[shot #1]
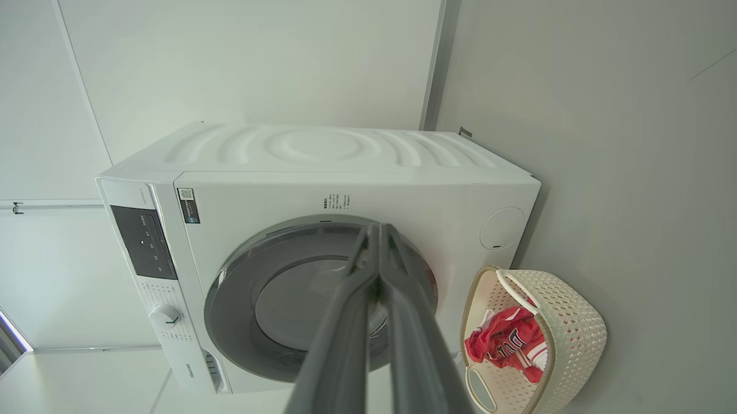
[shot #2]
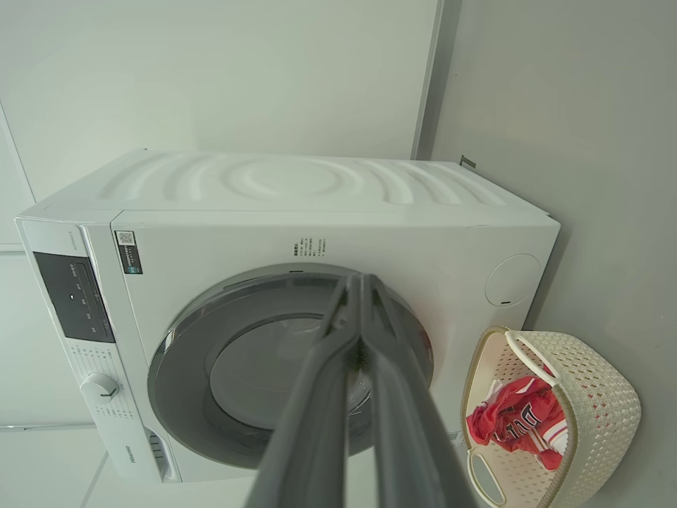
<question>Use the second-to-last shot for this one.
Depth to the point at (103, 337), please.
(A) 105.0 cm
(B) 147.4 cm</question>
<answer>A</answer>
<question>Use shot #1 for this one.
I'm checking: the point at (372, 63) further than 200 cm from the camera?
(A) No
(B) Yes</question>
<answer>A</answer>
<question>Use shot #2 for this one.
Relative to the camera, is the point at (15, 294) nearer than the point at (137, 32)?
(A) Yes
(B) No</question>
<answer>B</answer>
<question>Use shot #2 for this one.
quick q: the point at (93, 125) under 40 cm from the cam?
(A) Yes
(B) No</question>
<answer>B</answer>
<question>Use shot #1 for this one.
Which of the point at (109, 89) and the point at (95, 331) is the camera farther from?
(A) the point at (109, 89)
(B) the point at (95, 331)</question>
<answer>B</answer>
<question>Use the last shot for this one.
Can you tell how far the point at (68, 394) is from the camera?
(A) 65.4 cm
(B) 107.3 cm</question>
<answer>B</answer>
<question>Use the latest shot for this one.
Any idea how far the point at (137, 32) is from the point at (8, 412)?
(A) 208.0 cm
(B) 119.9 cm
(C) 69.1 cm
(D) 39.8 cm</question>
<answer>B</answer>
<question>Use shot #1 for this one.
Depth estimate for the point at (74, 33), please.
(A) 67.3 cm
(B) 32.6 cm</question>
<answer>A</answer>
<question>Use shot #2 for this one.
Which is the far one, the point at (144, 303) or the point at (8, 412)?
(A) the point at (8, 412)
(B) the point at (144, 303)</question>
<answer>A</answer>
